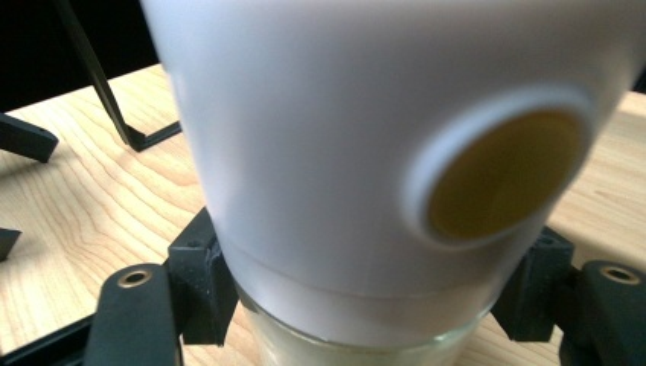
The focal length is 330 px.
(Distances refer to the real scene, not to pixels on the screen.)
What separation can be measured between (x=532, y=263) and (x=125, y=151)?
0.247 metres

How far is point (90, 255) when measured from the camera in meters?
0.165

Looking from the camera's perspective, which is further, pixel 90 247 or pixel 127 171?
pixel 127 171

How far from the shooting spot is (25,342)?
13.3 cm

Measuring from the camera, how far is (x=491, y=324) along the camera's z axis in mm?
130

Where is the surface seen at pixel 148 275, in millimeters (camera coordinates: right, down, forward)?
(-34, 18, 65)

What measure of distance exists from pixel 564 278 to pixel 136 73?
375mm

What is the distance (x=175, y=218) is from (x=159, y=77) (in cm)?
20.3

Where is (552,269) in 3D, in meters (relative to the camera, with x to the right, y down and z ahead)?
(0.049, 0.018, 0.070)

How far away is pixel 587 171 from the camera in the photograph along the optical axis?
20.8 centimetres

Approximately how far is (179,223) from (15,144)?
123mm

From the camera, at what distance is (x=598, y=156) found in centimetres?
21.9

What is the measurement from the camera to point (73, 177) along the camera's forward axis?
0.212 meters

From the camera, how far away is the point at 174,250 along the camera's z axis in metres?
0.069

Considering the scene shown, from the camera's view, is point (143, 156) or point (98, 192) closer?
point (98, 192)

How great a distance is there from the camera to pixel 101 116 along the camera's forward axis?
0.879 feet

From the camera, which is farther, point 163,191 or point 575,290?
point 163,191

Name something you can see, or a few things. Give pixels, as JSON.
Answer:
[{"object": "white-lidded glass jar", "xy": [381, 153]}]
